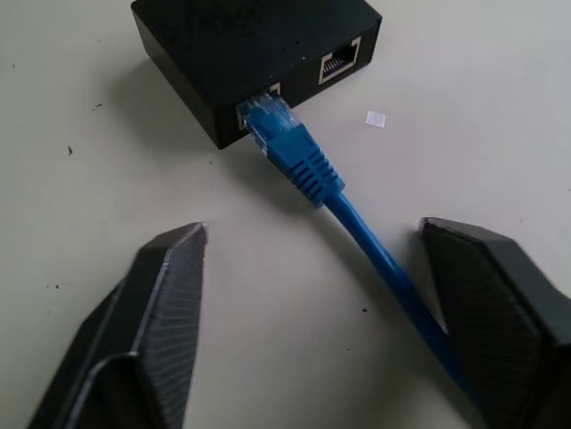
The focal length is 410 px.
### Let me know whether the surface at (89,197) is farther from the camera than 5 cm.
Yes.

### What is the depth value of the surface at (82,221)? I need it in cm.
10.5

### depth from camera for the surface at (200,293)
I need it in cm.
9.5

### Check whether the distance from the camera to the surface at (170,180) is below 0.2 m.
Yes.

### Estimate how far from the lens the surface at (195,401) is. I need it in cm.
8.3

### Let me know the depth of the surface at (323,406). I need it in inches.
3.4

